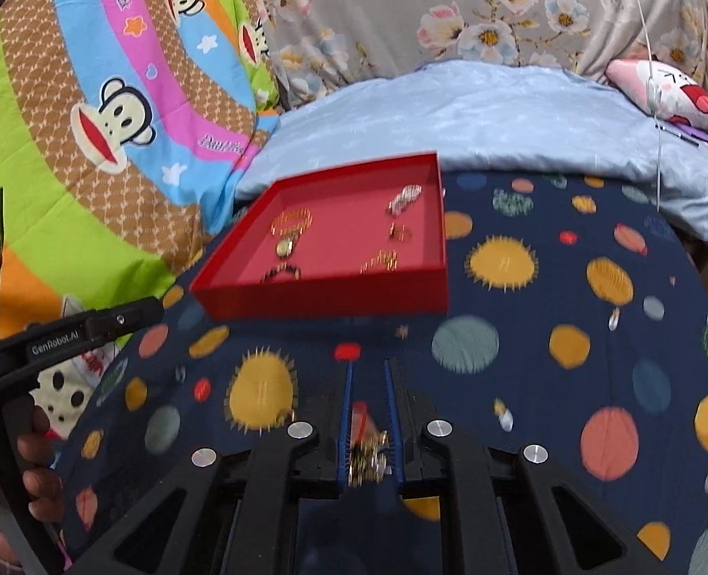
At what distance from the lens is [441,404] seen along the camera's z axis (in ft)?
0.615

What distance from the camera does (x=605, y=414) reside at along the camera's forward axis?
0.141 meters

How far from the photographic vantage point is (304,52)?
3.126ft

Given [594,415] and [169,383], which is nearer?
[594,415]

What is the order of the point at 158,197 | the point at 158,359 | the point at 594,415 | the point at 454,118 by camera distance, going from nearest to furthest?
the point at 594,415, the point at 158,359, the point at 158,197, the point at 454,118

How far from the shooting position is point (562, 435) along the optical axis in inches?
5.68

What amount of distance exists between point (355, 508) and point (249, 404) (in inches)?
4.62

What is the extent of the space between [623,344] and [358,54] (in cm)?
121.7

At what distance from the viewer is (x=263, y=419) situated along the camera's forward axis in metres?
0.213

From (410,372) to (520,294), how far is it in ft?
0.375

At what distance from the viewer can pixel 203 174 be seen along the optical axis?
20.43 inches

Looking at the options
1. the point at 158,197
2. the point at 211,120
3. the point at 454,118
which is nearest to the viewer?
the point at 158,197

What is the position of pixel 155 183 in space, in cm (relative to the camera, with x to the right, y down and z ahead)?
(-37.1, -19.5, 47.3)

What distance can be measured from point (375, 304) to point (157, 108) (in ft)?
2.128

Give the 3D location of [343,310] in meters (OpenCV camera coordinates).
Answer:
(-0.008, 0.019, 0.259)

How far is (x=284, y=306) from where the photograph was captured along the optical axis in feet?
0.879

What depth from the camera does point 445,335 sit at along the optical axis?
22.6 centimetres

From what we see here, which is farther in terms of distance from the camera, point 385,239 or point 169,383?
point 385,239

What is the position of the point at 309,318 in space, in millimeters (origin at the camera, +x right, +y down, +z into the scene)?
(-39, 27, 274)

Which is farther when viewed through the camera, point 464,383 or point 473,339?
point 473,339

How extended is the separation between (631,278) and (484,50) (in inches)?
41.65

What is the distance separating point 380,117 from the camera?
630 mm

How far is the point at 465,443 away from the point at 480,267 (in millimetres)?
225
